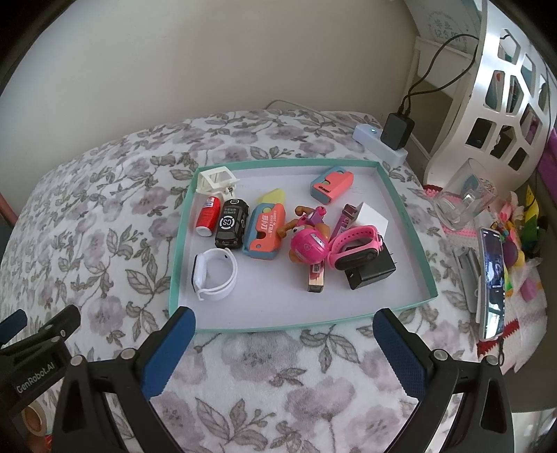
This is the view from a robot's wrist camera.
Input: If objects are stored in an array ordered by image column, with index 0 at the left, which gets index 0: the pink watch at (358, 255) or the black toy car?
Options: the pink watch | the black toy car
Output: the black toy car
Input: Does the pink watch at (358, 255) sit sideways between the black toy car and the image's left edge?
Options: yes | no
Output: no
